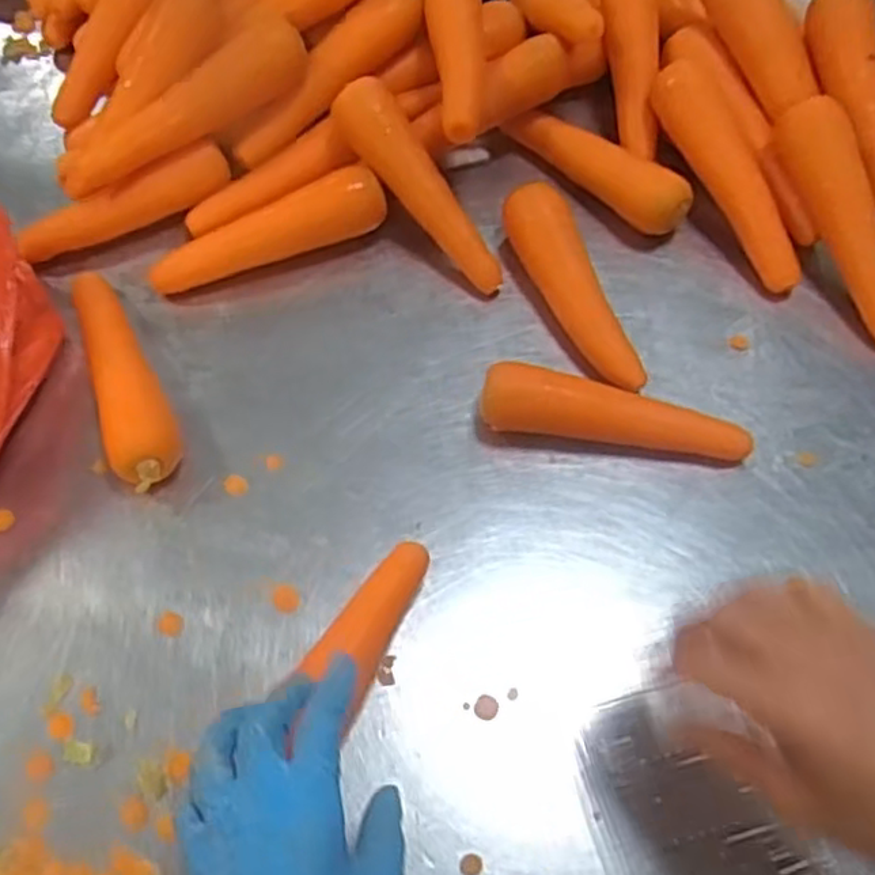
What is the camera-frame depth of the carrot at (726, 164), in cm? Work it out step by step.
Edges: (662, 68), (799, 282)
Actual span across the line of sight ≈ 19.6 cm
Apparent span = √((799 - 662)² + (282 - 68)²) = 254 px
Focal length ≈ 810 px
Distance from the camera = focal length · actual span / apparent span = 810 · 19.6 / 254 = 62.5 cm
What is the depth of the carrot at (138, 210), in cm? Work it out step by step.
Edges: (23, 255), (226, 160)
Actual span across the line of sight ≈ 17.4 cm
Apparent span = √((226 - 23)² + (255 - 160)²) = 224 px
Distance from the camera = focal length · actual span / apparent span = 810 · 17.4 / 224 = 62.9 cm
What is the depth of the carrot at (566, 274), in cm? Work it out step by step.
Edges: (530, 183), (627, 391)
Actual span across the line of sight ≈ 16.9 cm
Apparent span = √((627 - 530)² + (391 - 183)²) = 230 px
Distance from the camera = focal length · actual span / apparent span = 810 · 16.9 / 230 = 59.5 cm
